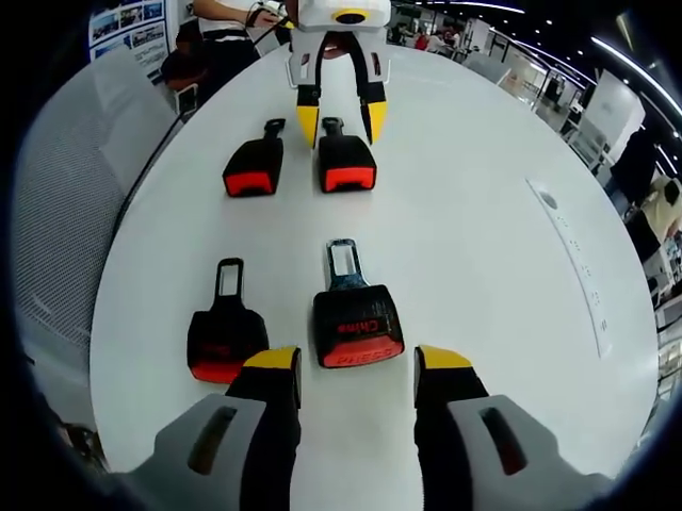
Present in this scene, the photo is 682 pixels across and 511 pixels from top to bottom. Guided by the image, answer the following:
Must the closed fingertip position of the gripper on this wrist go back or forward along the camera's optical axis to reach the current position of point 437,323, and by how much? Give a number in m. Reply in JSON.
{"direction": "forward", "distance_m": 0.028}

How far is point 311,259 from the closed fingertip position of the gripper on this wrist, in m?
0.082

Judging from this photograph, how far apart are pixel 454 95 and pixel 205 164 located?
59.1cm

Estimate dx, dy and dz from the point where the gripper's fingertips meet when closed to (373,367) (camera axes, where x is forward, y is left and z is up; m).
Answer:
(0.008, -0.011, -0.011)

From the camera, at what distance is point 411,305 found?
160mm

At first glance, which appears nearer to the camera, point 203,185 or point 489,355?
point 489,355

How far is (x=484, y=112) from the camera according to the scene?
15.78 inches

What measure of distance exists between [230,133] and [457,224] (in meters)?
0.329

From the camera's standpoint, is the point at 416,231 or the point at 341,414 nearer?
the point at 341,414

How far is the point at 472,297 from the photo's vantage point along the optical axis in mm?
167

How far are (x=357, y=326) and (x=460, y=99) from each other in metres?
0.602

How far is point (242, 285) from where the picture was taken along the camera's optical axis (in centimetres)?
15.0

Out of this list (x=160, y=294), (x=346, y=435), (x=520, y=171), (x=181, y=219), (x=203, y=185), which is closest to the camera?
(x=346, y=435)

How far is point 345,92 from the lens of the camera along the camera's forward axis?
366 mm

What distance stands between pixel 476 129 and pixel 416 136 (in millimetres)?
169

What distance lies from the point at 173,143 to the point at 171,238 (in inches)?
9.39

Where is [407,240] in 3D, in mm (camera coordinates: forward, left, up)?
(190, -49, 13)

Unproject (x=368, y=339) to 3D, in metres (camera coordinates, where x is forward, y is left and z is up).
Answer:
(0.116, -0.009, -0.045)

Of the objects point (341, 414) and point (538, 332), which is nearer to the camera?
point (341, 414)

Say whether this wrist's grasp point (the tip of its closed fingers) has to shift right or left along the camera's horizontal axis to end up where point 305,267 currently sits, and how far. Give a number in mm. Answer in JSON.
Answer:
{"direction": "left", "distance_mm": 38}

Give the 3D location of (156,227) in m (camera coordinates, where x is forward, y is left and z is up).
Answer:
(0.172, 0.205, 0.029)

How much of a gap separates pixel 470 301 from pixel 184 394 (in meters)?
0.231

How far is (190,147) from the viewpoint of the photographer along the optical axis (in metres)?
0.251

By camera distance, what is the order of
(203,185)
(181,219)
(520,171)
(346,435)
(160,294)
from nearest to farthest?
(346,435), (160,294), (181,219), (203,185), (520,171)

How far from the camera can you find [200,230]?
0.176 m

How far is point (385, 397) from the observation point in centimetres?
12.4

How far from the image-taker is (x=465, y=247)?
0.194 metres
